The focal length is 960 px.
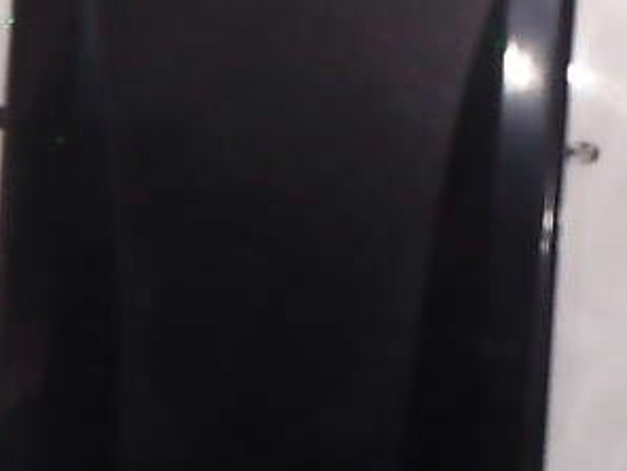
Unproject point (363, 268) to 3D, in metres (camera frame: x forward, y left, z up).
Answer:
(0.080, -0.004, -0.003)

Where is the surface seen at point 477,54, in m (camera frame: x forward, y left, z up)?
(0.082, -0.014, 0.015)

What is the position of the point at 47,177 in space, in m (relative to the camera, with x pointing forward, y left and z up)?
(0.083, 0.023, 0.005)

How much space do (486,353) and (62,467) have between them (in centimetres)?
3.7

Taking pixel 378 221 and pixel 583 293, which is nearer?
pixel 378 221

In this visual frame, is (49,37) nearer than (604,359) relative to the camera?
Yes

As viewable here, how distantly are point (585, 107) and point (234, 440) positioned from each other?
2.21 inches

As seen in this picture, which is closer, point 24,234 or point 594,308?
point 24,234

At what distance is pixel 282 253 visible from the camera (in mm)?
81

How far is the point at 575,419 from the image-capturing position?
0.11 metres

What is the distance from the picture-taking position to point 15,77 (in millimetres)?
84

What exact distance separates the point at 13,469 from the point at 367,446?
0.03 meters

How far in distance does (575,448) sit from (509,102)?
45mm

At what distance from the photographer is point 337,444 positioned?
79 mm

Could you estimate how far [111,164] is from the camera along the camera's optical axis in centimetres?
8.3

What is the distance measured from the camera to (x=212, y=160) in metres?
0.08

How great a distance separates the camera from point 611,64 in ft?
0.35

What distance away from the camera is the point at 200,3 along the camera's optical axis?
0.08m

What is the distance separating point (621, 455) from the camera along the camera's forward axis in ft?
0.34
